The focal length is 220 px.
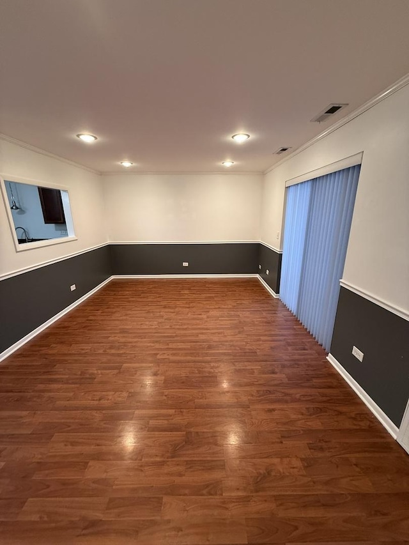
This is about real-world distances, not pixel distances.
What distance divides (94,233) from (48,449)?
4017mm

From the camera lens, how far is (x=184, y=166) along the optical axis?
4.29m

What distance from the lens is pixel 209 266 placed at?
18.1 feet

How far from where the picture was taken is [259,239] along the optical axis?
5375mm

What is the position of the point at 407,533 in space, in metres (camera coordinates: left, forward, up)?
(-1.05, 1.11, -1.35)

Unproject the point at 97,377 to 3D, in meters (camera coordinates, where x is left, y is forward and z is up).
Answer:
(1.08, 2.19, -1.06)

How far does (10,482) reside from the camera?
1331 mm

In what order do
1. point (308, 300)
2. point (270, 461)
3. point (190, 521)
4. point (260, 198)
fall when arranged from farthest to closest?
point (260, 198), point (308, 300), point (270, 461), point (190, 521)

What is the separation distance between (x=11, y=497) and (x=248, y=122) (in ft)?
11.0

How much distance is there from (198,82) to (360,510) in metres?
2.81

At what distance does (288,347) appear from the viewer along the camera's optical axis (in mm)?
2701

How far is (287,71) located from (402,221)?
1286 mm

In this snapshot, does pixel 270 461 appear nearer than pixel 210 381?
Yes

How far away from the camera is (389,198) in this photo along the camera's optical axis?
165 centimetres

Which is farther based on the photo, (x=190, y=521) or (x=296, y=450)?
(x=296, y=450)

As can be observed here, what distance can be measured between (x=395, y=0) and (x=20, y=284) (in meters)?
3.84

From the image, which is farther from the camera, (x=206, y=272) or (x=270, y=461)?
(x=206, y=272)

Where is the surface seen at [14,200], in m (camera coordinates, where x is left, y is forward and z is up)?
(4.26, 4.84, 1.60)

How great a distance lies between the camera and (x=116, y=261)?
5.46 m

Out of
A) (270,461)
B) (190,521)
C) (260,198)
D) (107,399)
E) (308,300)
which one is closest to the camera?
(190,521)

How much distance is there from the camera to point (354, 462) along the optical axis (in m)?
1.43

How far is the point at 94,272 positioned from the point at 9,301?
2.16 metres

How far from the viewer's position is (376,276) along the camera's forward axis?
69.9 inches
